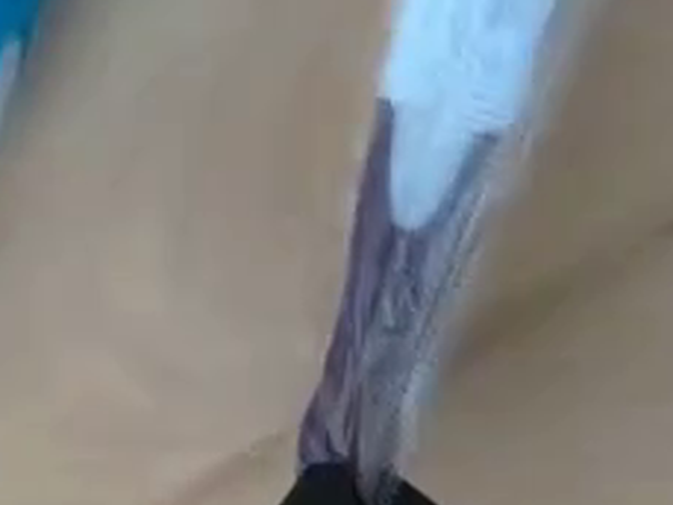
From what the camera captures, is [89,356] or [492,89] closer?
[492,89]

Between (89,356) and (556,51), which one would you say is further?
(89,356)

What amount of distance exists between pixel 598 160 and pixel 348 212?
0.030 metres

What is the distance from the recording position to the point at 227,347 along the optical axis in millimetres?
129

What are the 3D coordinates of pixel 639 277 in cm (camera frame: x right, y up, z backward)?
(3.6, -0.3, -11.6)

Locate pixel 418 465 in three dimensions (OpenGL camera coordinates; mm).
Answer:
(11, -29, -130)

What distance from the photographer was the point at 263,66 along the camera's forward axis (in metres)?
0.115

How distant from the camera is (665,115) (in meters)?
0.109

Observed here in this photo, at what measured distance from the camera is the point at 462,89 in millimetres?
106

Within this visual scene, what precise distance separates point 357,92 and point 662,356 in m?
0.049

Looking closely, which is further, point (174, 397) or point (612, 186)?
point (174, 397)

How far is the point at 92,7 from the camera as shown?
11.6 centimetres

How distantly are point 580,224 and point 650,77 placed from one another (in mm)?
18

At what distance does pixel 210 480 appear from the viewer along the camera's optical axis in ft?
0.449

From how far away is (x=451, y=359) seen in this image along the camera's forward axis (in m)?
0.124

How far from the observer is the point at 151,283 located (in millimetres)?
128

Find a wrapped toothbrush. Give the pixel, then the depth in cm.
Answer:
(486, 63), 10.6 cm

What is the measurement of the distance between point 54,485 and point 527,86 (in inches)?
3.57
